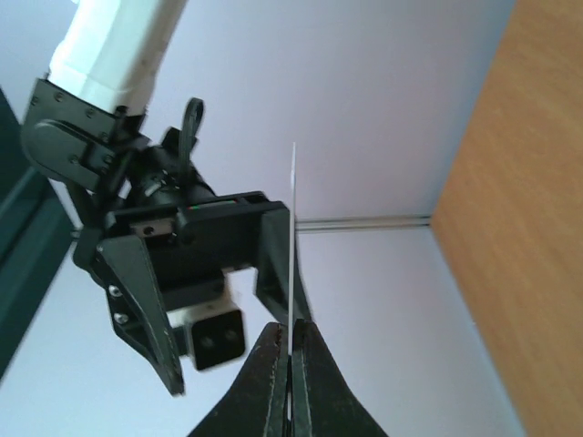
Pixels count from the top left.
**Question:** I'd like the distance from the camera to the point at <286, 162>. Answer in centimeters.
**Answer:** The depth is 82.4 centimeters.

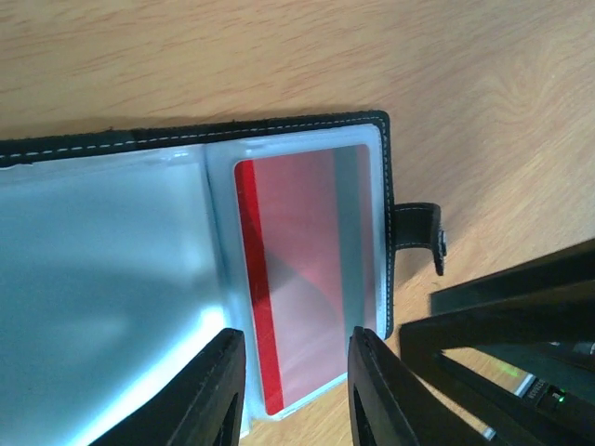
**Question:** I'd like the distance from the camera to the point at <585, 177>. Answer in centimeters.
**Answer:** The depth is 29.6 centimeters.

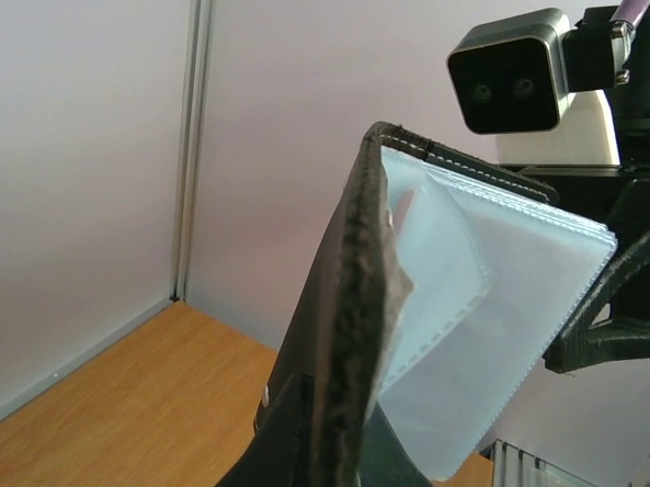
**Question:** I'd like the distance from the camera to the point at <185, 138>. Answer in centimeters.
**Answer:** The depth is 79.8 centimeters.

